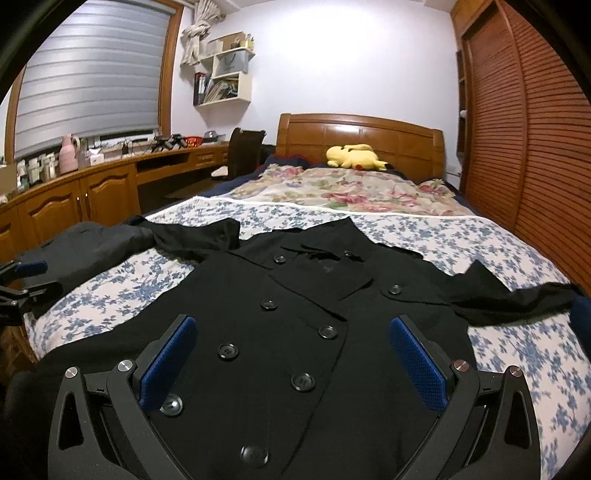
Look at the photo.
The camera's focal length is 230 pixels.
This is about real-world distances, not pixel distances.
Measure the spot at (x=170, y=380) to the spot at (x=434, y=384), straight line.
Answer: 3.8 inches
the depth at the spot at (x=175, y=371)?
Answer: 3.0 inches
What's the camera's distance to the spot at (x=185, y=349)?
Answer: 3.4 inches
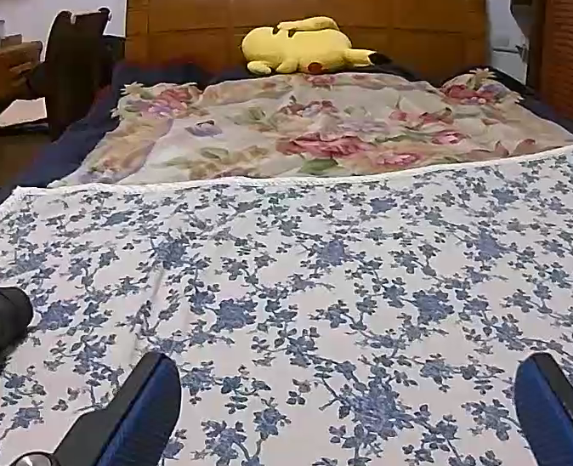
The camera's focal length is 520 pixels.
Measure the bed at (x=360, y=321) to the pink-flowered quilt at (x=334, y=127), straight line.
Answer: 32.6 inches
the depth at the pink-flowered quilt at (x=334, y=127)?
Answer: 50.3 inches
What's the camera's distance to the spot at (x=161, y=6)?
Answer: 70.0 inches
